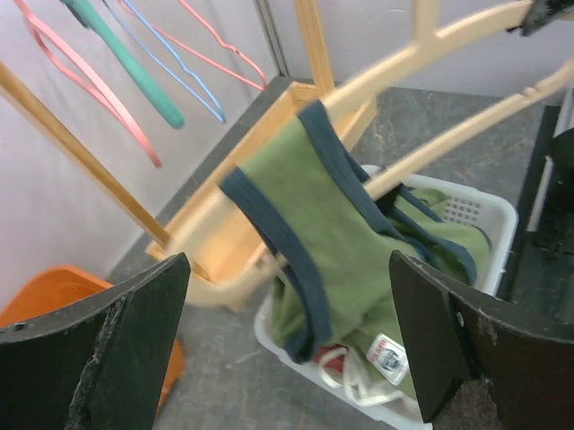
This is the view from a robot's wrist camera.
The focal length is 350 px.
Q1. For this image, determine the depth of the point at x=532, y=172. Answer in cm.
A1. Around 64.0 centimeters.

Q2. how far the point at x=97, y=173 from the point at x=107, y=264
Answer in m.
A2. Around 0.406 meters.

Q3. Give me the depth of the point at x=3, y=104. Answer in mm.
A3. Around 549 millimeters.

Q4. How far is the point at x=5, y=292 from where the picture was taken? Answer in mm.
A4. Around 626 millimeters.

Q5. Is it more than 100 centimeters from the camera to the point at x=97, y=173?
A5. No.

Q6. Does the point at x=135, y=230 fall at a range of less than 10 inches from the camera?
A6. No.

